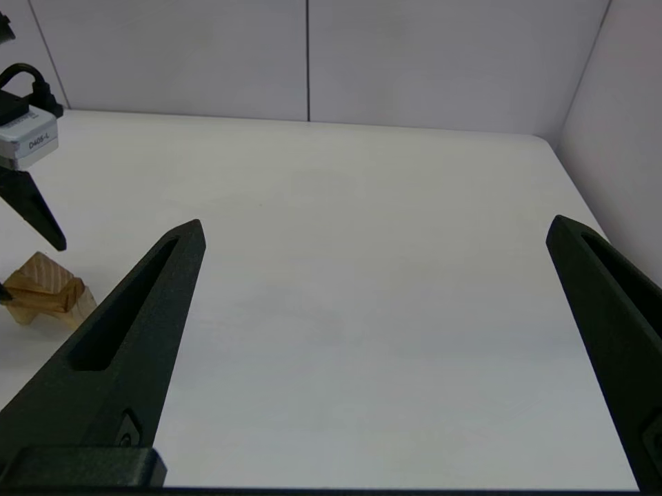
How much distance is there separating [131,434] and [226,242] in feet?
1.338

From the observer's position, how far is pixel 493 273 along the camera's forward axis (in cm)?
44.4

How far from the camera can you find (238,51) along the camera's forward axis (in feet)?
2.126

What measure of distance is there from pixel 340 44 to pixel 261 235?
32.3 cm

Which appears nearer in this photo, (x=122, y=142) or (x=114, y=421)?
(x=114, y=421)

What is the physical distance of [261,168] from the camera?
1.977 feet

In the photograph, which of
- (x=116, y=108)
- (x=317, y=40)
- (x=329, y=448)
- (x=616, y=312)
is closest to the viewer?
(x=616, y=312)

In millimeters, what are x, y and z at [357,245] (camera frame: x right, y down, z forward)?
(28, -3, 477)

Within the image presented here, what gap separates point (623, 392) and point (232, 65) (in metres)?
0.680

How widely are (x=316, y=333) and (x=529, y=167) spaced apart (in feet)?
1.362

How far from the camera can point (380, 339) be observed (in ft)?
1.237

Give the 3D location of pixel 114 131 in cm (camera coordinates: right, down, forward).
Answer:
(-33.6, -18.1, 68.9)

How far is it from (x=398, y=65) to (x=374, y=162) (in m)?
0.152

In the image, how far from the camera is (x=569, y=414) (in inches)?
12.76

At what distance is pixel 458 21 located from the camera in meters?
0.599

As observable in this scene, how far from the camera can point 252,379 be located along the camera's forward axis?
1.133 feet

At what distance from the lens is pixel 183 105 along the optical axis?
708mm

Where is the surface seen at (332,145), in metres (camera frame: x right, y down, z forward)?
(0.002, -0.152, 0.661)

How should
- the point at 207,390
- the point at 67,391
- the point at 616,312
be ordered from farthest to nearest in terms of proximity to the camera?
1. the point at 207,390
2. the point at 616,312
3. the point at 67,391

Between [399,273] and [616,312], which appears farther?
[399,273]

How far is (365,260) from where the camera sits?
45.7 cm

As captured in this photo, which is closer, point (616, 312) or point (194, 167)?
point (616, 312)

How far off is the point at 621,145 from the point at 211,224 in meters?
0.493
